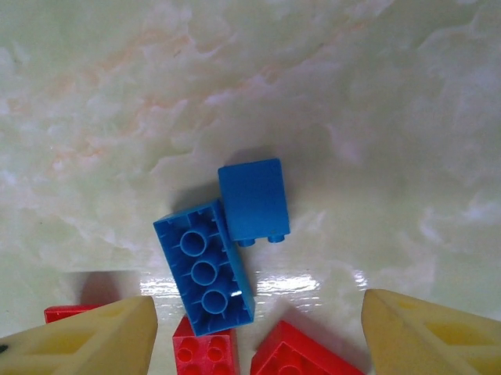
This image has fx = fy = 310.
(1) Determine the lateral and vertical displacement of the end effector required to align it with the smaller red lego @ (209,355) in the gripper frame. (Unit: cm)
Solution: left: 2.5 centimetres, down: 7.6 centimetres
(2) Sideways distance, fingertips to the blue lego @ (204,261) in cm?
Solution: left: 2.5 centimetres
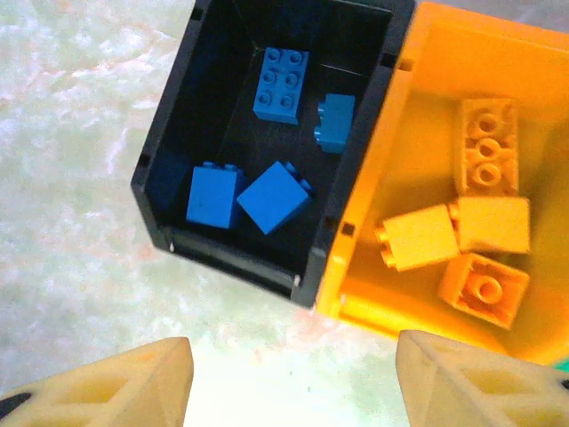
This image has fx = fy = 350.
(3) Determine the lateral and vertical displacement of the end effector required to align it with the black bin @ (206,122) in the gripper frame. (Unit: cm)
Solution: left: 5.7 centimetres, up: 2.9 centimetres
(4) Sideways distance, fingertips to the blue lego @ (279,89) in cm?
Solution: left: 0.7 centimetres
